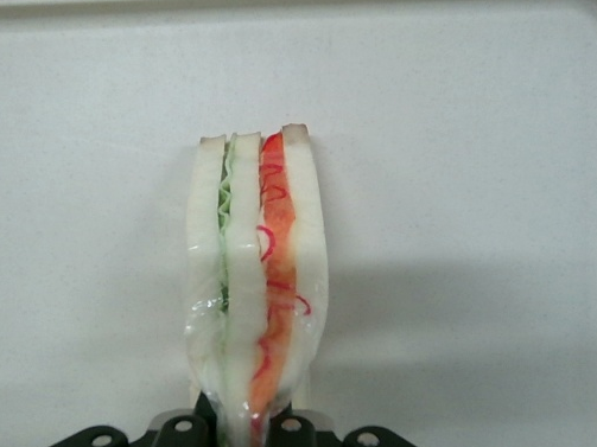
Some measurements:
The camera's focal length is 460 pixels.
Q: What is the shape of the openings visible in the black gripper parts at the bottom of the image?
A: Round or oval.
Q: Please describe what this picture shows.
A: The picture shows a layered sandwich, or a replica of one, in clear wrapping at the jaws of a black gripper, against a plain whitish surface.
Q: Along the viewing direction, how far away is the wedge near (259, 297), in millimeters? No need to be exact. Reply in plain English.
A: Seen from the camera, the wedge near (259, 297) lies at a depth of 134 mm.
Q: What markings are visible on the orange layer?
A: Thin, curved red or pink lines run across the orange layer.
